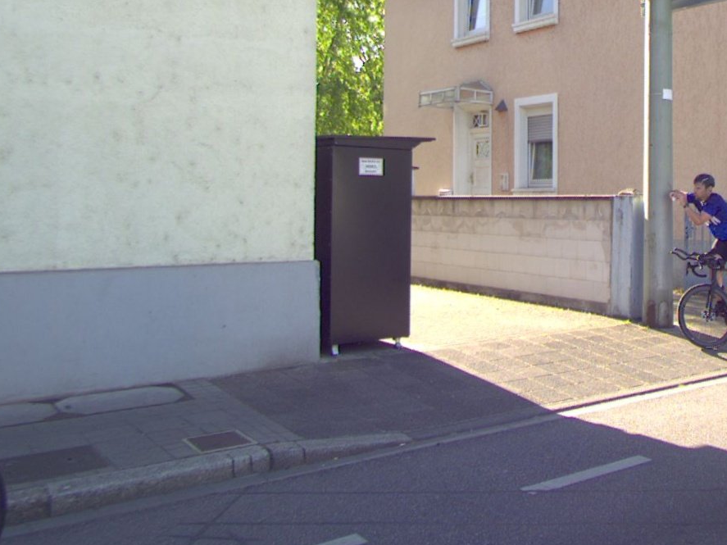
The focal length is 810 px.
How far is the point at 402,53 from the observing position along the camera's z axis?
2016 cm

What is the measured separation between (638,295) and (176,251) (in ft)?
18.0

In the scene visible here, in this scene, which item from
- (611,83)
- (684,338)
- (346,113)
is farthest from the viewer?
(346,113)

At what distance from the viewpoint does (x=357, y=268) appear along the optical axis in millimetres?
7630

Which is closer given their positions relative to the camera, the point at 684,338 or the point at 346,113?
the point at 684,338

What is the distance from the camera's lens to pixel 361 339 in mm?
8308

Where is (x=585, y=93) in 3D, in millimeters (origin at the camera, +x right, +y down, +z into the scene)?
(4126, -3219, 14630)

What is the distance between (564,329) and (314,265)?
2.96 metres

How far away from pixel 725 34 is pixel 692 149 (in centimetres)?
185

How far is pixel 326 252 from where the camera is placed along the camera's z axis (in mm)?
7660

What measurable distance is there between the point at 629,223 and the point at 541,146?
24.0 feet

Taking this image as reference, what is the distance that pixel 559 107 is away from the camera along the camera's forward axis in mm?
15269

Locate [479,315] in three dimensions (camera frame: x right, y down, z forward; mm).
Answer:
(1402, 501, 9786)

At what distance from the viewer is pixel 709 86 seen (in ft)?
40.1

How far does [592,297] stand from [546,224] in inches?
48.9

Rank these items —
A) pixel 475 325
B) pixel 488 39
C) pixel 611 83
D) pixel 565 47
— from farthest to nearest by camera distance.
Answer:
pixel 488 39
pixel 565 47
pixel 611 83
pixel 475 325

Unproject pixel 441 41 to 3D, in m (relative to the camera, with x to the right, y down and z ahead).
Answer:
(1.78, -5.17, 18.70)

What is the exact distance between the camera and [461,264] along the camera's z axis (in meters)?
12.6

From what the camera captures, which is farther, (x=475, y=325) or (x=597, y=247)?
(x=597, y=247)

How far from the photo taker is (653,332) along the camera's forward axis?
874 cm

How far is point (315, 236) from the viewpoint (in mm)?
7797

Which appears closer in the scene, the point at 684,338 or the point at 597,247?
the point at 684,338

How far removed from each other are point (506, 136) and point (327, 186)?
9.98m
